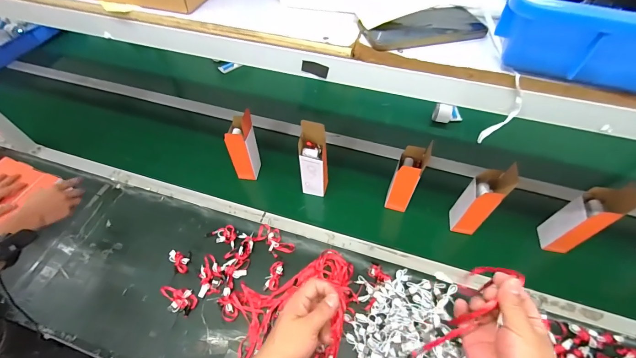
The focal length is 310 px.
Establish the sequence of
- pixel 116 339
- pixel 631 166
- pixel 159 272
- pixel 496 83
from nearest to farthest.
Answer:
pixel 496 83 < pixel 116 339 < pixel 159 272 < pixel 631 166

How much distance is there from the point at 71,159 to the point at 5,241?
620 millimetres

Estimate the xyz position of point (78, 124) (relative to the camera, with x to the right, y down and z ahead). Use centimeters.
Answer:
(-95.6, -21.9, 123.4)

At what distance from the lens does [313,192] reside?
0.901m

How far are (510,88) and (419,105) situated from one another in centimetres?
76.7

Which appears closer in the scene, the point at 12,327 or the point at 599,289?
the point at 12,327

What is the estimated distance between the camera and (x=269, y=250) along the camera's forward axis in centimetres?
81.6

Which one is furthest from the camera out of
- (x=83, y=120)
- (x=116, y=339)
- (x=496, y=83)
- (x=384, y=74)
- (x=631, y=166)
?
(x=83, y=120)

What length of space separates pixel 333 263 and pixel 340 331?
0.160 metres

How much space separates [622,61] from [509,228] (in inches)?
25.08

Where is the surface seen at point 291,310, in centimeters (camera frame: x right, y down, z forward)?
(-3.5, 17.5, 41.3)

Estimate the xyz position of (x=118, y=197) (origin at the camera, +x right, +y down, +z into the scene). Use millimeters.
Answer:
(-596, 57, 923)

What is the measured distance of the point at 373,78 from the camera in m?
0.435

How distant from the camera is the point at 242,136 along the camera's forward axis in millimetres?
806

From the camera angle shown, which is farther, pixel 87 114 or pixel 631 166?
pixel 87 114

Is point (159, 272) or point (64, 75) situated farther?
point (64, 75)

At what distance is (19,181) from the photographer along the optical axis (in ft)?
2.908

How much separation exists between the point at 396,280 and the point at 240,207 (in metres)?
0.472

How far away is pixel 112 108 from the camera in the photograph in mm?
1319

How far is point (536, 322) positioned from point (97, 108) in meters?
1.531

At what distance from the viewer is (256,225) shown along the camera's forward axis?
0.862 meters

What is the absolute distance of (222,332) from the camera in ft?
2.323

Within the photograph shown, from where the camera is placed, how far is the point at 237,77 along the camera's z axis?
1682mm
